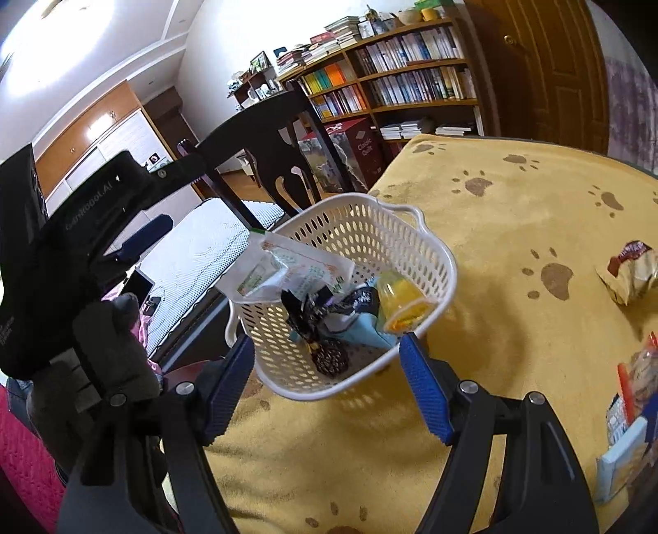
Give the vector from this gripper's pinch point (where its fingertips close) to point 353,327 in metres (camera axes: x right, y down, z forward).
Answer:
(0.019, 0.007, 0.060)

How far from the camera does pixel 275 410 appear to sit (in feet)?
0.660

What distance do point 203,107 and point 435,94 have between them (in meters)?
3.976

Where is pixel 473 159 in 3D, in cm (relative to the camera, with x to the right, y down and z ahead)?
(23.0, -17.4, 32.2)

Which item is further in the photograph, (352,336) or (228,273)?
(228,273)

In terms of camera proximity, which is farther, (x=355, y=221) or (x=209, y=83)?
(x=209, y=83)

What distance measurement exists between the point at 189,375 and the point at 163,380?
0.606 feet

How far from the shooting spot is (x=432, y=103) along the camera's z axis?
121.7 cm

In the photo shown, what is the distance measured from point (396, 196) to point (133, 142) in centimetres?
392.4

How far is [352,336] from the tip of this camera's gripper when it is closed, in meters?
0.069

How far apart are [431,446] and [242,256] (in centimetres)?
22.4

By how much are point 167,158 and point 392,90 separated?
10.480ft

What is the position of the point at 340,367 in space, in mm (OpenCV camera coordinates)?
(11, 81, 204)

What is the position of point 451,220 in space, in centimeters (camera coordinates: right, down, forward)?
(14.7, -5.9, 27.0)

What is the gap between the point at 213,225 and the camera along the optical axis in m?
1.677

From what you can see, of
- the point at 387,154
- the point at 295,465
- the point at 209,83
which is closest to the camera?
the point at 295,465

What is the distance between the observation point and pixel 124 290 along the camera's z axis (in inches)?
42.72

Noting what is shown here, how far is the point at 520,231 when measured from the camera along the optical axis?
0.711ft

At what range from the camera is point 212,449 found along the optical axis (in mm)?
184

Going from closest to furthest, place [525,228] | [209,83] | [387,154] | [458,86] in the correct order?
1. [525,228]
2. [458,86]
3. [387,154]
4. [209,83]

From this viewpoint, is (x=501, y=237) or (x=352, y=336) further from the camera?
(x=501, y=237)

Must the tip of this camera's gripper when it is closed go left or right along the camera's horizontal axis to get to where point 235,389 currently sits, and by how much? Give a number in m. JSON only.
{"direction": "left", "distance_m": 0.037}

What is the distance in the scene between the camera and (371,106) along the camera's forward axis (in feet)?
4.992

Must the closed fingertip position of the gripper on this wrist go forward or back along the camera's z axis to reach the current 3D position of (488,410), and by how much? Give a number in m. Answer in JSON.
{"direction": "back", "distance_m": 0.072}

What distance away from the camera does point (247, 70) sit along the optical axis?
83.89 inches

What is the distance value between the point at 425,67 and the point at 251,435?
1742 millimetres

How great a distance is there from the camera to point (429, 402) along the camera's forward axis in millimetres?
75
